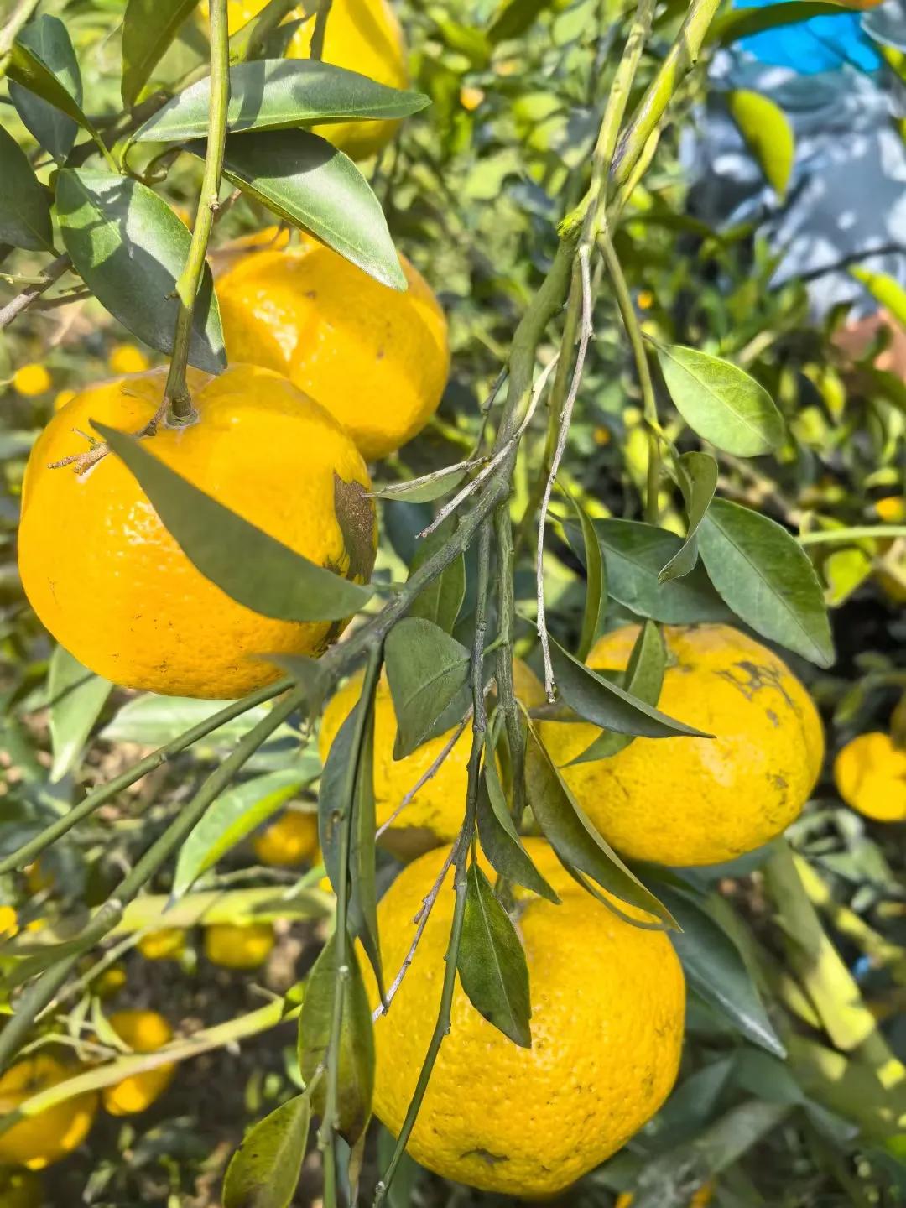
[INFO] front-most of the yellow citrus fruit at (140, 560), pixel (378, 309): The yellow citrus fruit at (140, 560).
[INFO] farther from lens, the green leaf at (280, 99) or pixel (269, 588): The green leaf at (280, 99).
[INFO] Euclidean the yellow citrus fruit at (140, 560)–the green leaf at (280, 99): 4.0 in.
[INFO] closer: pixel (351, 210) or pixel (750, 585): Pixel (351, 210).
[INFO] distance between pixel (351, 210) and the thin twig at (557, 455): 2.8 in.
